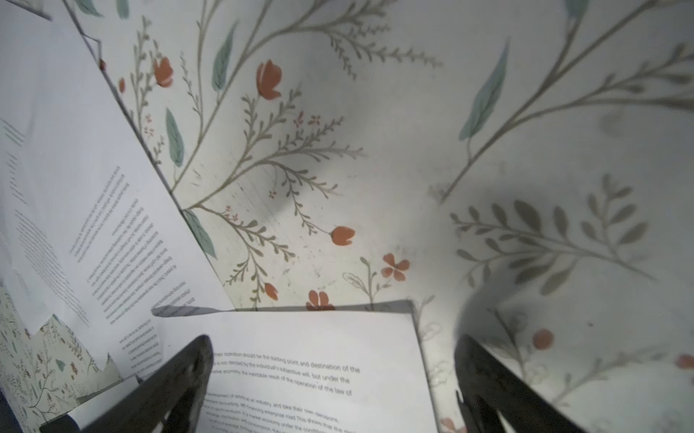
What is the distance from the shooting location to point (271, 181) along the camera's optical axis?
0.397 feet

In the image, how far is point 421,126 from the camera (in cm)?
8.8

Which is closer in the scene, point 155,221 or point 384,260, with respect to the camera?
point 384,260

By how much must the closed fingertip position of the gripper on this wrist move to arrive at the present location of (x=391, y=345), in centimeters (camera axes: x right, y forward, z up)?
(2.7, 1.8, -0.7)

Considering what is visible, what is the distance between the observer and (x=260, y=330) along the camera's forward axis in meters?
0.146

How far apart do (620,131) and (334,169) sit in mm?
89

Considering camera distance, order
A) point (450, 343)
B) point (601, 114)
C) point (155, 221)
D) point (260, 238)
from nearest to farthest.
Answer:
point (601, 114) → point (450, 343) → point (260, 238) → point (155, 221)

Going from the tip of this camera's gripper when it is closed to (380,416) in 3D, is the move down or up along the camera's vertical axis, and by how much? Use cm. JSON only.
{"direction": "down", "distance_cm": 4.7}

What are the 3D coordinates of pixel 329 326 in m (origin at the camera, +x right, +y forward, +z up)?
(-0.003, 0.125, -0.055)

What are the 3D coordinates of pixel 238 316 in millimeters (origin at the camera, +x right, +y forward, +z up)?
(-60, 152, -62)

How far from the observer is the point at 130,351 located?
0.754 ft

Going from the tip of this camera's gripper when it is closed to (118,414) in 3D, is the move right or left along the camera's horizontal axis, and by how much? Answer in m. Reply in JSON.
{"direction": "left", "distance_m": 0.052}

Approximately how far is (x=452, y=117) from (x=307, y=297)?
10.1cm

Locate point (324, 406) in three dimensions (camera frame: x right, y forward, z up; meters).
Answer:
(-0.006, 0.138, -0.104)

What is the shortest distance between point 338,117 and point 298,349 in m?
0.118

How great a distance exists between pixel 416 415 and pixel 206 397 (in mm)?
161

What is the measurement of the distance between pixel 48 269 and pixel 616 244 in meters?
0.457

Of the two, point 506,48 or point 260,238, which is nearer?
point 506,48

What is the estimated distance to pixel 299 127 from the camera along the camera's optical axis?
0.109 metres

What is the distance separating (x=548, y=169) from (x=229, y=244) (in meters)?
0.149

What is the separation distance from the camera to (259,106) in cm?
11.5

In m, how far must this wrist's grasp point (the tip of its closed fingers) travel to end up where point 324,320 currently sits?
0.031

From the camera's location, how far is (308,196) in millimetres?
114

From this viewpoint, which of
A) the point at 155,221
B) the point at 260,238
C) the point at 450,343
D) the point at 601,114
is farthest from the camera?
the point at 155,221

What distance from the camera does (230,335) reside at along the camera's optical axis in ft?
0.524

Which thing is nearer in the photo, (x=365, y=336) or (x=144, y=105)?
(x=365, y=336)

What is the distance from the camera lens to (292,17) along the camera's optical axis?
10.0cm
